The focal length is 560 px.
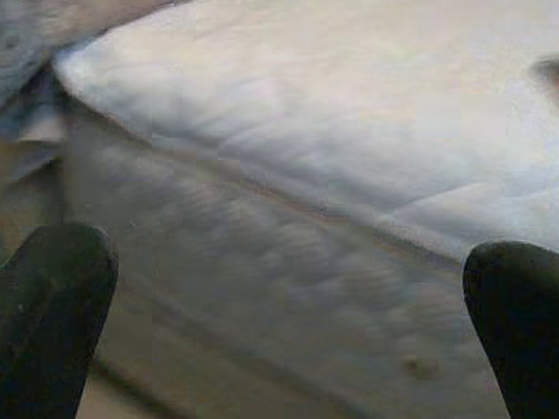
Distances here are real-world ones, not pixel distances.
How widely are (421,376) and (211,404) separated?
375 mm

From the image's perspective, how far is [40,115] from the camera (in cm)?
67.5

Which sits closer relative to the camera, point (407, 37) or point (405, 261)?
point (405, 261)

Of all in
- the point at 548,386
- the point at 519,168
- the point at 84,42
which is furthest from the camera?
the point at 84,42

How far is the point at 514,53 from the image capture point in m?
0.66

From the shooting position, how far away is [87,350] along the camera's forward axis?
0.283 ft

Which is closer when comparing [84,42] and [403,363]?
[403,363]

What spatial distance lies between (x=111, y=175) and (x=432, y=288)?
1.308 ft

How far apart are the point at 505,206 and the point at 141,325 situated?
54.2 centimetres

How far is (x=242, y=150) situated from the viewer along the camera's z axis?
58.0 cm

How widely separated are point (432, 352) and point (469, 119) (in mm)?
222

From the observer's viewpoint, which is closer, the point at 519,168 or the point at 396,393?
the point at 519,168

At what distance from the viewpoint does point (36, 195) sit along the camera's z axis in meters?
0.77

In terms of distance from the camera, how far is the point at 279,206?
573 millimetres

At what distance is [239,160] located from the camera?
583 millimetres

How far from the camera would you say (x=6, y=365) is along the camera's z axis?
0.201 ft

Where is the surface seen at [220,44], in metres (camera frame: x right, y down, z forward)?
(-0.072, -0.200, 0.683)

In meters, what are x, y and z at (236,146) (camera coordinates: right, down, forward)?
(-0.044, -0.064, 0.582)

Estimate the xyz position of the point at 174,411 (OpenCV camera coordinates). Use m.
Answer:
(-0.170, 0.328, 0.907)

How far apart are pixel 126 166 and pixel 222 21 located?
24.4 cm

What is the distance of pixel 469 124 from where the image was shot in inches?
20.73

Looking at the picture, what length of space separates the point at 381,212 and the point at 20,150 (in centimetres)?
46.1

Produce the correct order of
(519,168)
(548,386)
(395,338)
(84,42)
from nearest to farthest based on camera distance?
1. (548,386)
2. (519,168)
3. (395,338)
4. (84,42)
